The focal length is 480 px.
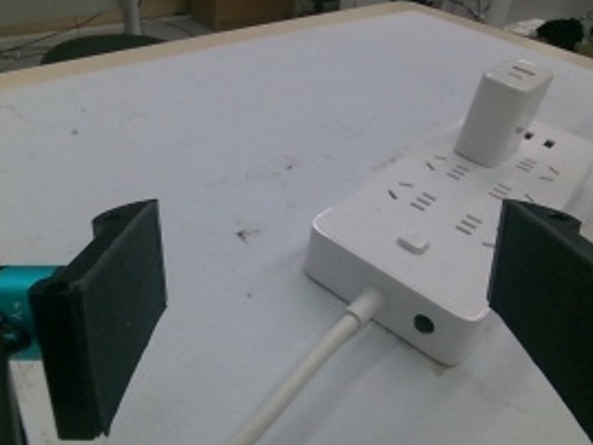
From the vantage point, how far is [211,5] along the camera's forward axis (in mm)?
2445

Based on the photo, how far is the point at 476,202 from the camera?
254mm

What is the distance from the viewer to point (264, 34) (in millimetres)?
527

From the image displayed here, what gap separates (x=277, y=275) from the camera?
239 millimetres

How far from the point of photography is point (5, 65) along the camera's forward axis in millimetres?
1803

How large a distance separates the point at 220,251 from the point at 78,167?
117 millimetres

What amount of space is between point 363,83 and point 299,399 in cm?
32.8

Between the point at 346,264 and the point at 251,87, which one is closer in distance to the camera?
the point at 346,264

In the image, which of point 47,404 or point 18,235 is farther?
point 18,235

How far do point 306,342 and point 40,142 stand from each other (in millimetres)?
225

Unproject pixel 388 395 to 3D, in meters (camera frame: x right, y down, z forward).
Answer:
(0.037, 0.069, 0.193)

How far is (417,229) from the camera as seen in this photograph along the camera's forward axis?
0.759ft

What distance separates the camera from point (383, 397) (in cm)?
19.1

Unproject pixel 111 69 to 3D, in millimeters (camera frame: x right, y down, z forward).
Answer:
(-161, -133, 414)

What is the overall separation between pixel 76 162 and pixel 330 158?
0.165 meters

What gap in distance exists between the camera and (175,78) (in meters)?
0.410

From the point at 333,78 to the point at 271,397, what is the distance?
0.334 meters

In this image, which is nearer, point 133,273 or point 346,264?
point 133,273

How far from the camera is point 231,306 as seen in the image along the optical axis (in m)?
0.220

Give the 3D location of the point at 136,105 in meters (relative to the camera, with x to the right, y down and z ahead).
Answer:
(-0.123, -0.090, 0.364)

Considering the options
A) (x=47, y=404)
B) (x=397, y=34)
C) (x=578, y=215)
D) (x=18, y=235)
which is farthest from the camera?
(x=397, y=34)

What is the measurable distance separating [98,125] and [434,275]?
255mm

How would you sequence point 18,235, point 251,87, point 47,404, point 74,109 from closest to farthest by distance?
point 47,404 < point 18,235 < point 74,109 < point 251,87
